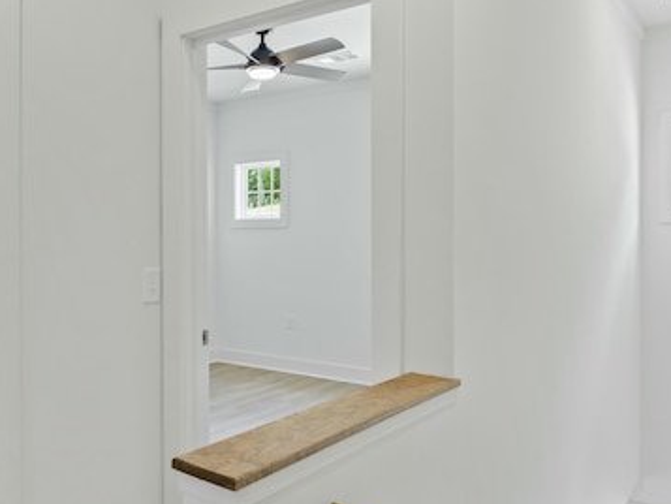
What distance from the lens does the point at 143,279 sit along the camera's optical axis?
2386 mm

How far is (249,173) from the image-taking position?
7.08m

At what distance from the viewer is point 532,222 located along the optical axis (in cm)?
272

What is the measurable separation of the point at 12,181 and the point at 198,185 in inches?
29.6

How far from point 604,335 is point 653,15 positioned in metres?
2.32

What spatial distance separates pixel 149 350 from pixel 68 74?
106 centimetres

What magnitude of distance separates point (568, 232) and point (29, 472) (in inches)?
99.9

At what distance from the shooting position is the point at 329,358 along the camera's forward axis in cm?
649

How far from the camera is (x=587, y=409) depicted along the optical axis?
11.6 feet

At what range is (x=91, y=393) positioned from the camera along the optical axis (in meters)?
2.15

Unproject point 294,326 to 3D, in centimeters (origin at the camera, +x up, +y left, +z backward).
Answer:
(-77, 45, -671)

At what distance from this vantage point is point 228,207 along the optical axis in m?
7.15

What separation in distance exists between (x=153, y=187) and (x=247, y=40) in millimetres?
3037

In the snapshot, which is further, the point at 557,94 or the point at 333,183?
the point at 333,183

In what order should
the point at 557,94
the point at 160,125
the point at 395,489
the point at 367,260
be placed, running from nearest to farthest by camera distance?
the point at 395,489 → the point at 160,125 → the point at 557,94 → the point at 367,260

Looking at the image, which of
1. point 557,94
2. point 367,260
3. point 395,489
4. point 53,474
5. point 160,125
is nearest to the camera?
point 395,489

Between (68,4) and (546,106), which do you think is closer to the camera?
(68,4)

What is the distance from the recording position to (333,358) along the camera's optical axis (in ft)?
21.2

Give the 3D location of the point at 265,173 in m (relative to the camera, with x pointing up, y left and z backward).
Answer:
(0.84, 0.77, -6.94)

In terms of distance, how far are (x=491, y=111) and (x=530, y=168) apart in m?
0.49

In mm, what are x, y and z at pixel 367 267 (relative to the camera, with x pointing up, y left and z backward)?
(-150, -271, -6227)

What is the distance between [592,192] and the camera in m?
3.70

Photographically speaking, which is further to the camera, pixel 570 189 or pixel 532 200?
pixel 570 189
